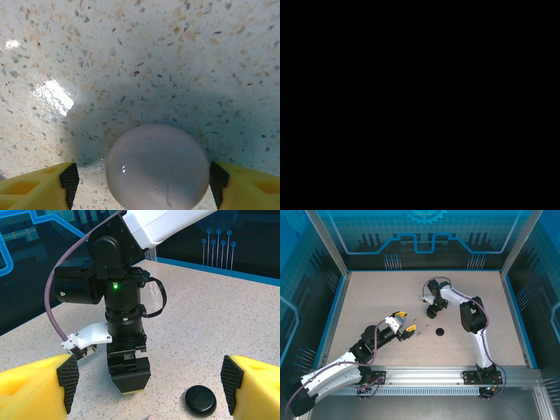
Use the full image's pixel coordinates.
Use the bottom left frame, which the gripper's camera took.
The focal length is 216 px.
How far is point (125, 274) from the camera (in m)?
0.289
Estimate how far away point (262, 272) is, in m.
0.705
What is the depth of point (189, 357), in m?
0.428
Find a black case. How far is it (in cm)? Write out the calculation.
Position in the image: (201, 400)
Opposite edges: (185, 401), (216, 401)
Size in pixels = 216 - 185 = 31 px
Real size ≈ 4.7 cm
Distance from the camera = focal length × real size / size in pixels = 216 × 4.7 / 31 = 32.7 cm
